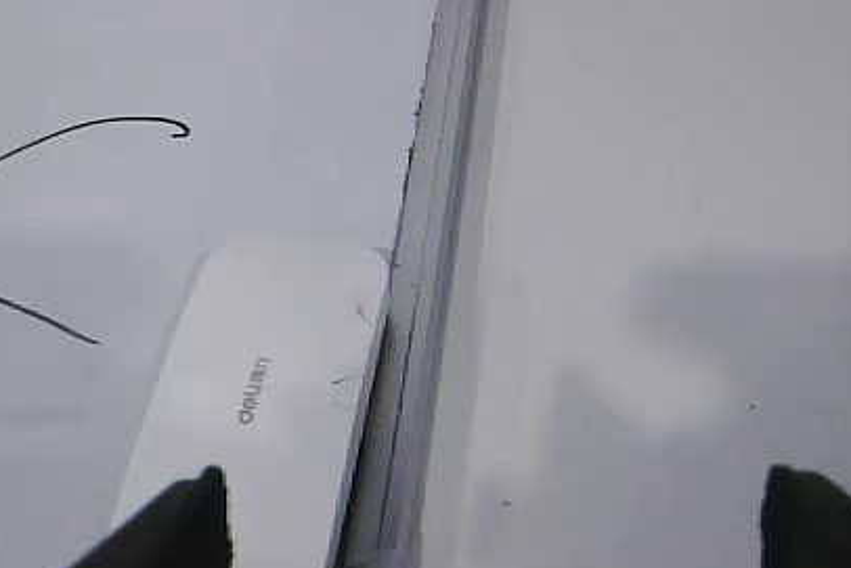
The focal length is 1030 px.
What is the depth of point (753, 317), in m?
0.37
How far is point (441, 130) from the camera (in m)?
0.41
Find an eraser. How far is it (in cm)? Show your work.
Position in the image: (260, 434)
Opposite edges: (146, 411), (355, 455)
Apparent size = sqrt((355 - 146)^2 + (455 - 411)^2) = 214 px
True size ≈ 6.4 cm
Depth = focal length * true size / apparent size = 1030 * 6.4 / 214 = 30.8 cm
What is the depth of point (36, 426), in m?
0.34
